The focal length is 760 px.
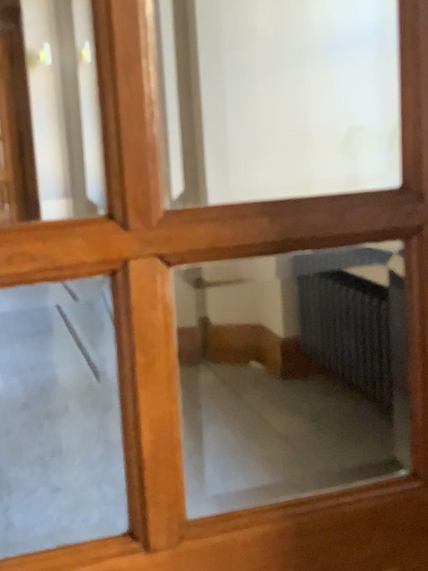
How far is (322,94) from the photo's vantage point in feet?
14.4

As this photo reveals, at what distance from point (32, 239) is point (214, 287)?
3990 mm

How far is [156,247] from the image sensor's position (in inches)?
33.5

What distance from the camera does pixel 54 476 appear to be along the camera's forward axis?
3394mm

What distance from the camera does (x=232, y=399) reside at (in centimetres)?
412

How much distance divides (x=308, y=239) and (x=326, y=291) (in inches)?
121

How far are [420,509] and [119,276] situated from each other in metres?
0.51

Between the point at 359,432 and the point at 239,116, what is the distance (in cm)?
195

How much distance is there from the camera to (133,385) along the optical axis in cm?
88

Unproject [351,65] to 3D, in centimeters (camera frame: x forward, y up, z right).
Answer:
(436, 128, 81)

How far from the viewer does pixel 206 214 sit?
0.88 meters

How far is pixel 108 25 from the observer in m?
0.77

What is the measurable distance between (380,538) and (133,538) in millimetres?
321

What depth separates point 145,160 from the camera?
820 mm

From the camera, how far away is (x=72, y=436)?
374 centimetres

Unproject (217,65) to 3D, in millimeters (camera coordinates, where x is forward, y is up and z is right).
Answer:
(4418, 1308, 24)

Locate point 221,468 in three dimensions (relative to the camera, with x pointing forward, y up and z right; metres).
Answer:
(3.41, -0.79, 0.03)
